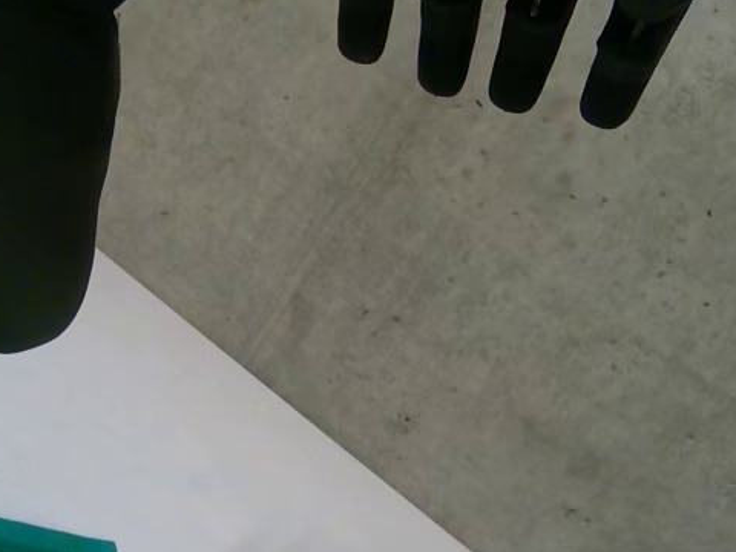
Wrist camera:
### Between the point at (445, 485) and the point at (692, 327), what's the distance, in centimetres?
Approximately 31.5 centimetres.

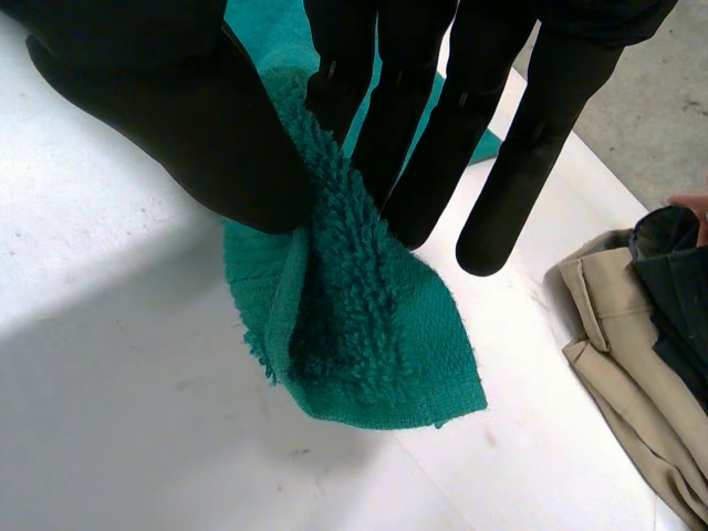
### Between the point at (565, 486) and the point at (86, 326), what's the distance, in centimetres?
Approximately 21.7 centimetres.

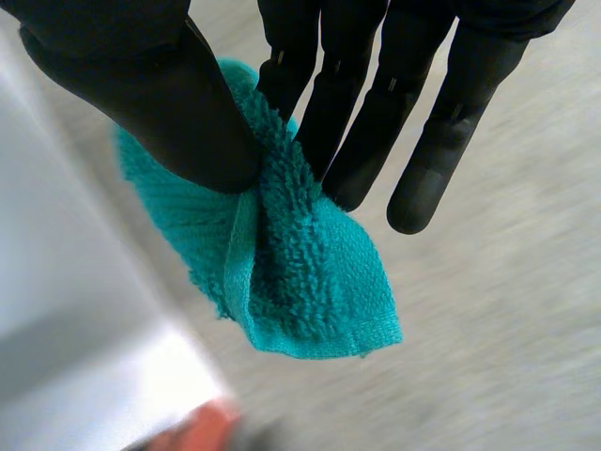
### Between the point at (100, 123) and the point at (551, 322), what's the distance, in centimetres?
Approximately 78.6 centimetres.

